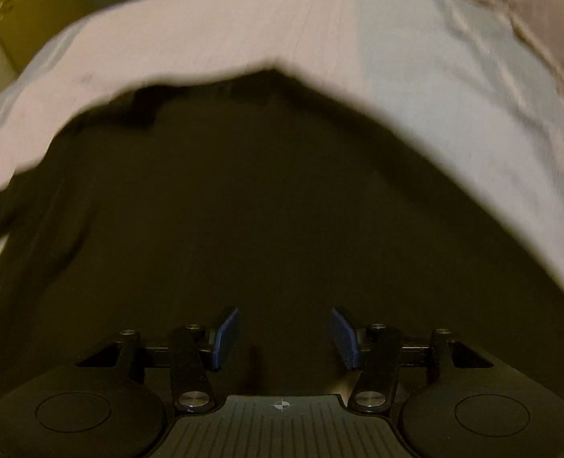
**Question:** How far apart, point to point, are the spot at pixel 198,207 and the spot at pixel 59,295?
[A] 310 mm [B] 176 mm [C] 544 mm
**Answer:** [B]

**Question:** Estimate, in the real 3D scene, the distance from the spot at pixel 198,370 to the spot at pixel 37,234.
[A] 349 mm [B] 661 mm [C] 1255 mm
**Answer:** [A]

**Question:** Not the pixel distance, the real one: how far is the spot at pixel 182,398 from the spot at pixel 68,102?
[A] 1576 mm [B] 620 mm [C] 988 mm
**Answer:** [B]

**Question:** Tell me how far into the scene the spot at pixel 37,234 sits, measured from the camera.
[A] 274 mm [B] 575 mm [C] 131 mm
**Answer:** [A]

